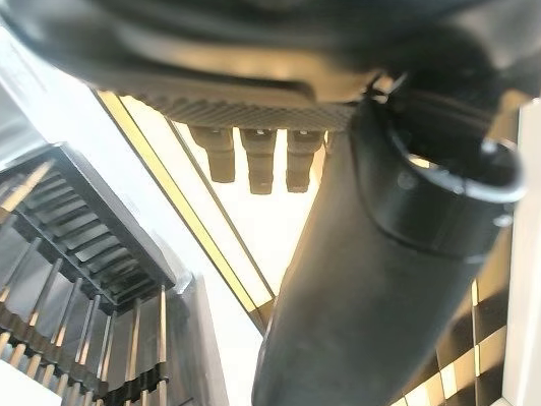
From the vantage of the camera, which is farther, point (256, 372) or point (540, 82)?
point (256, 372)

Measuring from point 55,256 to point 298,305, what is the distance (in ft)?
1.24

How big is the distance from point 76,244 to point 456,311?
40.9 cm

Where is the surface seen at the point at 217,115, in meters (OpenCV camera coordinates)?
(-0.012, -0.020, 0.075)

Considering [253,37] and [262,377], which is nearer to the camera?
[253,37]

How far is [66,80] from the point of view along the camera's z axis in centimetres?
31.1

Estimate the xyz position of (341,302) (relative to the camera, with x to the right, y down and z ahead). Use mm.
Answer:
(15, 22, 64)

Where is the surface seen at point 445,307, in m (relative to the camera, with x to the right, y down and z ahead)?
(0.035, 0.021, 0.057)

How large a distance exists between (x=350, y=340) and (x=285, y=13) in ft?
0.21

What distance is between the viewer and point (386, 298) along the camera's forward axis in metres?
0.06

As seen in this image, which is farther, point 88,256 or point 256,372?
point 88,256

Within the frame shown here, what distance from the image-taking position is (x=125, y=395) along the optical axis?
0.29 m

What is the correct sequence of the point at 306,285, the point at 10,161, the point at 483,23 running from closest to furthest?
the point at 483,23
the point at 306,285
the point at 10,161

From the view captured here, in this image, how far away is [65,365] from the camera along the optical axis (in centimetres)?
28.4

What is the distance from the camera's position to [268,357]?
0.08 m

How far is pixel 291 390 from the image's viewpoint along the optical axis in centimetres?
8.1

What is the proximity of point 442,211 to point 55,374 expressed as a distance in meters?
0.34

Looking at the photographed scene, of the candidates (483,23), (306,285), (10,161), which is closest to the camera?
(483,23)

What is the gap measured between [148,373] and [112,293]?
5.43 inches

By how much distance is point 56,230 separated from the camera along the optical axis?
1.192ft

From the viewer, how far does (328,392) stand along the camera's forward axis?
0.250ft

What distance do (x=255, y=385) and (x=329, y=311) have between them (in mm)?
45

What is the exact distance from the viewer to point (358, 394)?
0.07m
